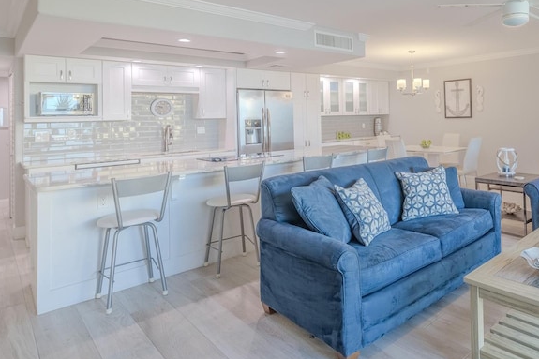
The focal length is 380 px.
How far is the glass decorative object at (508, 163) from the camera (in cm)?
470.3
